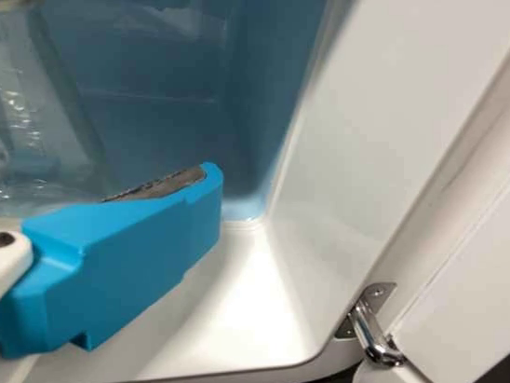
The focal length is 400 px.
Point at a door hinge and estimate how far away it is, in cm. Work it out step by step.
Position in the image: (361, 325)
Opposite edges: (363, 290), (372, 361)
Apparent span = √((372 − 363)² + (361 − 290)²) = 72 px
True span ≈ 2.5 cm
Depth = focal length × true span ÷ apparent span = 400 × 2.5 ÷ 72 = 13.9 cm
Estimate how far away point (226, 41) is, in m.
0.264
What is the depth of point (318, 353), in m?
0.166
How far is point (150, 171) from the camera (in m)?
0.225
